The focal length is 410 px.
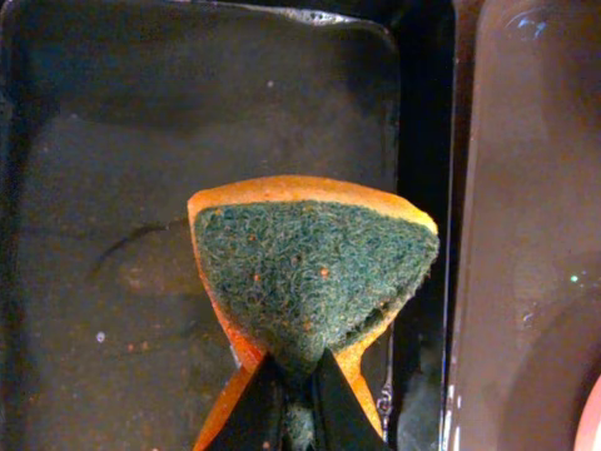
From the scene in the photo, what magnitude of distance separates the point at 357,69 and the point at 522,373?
0.175 metres

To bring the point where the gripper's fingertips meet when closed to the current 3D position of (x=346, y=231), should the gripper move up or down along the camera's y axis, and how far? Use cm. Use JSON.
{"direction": "up", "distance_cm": 3.3}

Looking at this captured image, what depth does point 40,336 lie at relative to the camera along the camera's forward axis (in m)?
0.172

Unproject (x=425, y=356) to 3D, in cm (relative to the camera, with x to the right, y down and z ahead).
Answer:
(5.3, 5.6, 17.3)

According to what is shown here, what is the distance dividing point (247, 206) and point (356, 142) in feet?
0.380

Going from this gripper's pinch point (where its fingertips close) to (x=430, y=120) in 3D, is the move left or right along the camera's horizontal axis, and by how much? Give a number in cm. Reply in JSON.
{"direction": "right", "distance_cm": 5.5}

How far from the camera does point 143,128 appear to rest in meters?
0.178

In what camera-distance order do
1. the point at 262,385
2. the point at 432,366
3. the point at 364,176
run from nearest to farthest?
the point at 262,385, the point at 432,366, the point at 364,176

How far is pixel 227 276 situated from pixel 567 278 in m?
0.200

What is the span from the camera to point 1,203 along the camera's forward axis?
169 mm

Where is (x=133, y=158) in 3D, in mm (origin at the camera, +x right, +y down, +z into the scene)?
(-73, -29, 177)

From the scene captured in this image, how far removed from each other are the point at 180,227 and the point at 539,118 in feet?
0.612

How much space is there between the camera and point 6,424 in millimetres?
171

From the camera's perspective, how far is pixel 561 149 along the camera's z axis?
21.0 cm

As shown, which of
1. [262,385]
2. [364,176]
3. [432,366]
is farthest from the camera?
[364,176]

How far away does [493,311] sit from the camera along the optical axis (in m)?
0.205

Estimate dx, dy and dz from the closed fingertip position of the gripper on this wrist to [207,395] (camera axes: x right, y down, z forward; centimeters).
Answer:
(-4.2, 4.3, 8.8)

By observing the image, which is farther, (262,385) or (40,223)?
(40,223)

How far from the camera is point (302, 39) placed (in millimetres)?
187

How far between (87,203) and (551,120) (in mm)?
229

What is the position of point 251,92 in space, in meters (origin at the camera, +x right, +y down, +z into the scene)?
(-0.022, -0.060, 0.184)

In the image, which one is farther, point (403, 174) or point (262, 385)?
point (403, 174)

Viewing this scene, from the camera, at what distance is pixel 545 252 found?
20.9cm

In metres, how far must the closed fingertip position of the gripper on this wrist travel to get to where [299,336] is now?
0.017

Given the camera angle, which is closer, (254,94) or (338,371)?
(338,371)

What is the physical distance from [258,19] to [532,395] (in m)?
0.231

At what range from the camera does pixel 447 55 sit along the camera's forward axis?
0.530 ft
